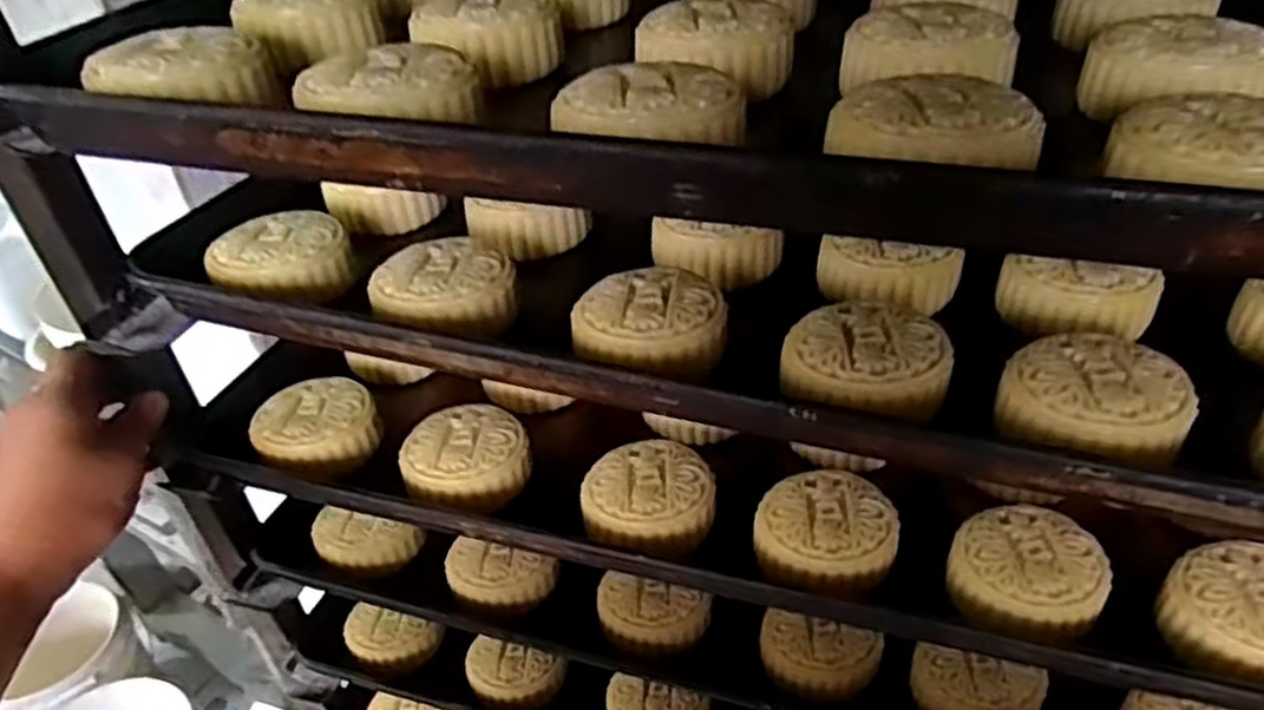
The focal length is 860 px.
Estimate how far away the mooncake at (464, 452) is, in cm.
45.6
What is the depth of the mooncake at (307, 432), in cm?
47.8
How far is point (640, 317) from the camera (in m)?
0.361
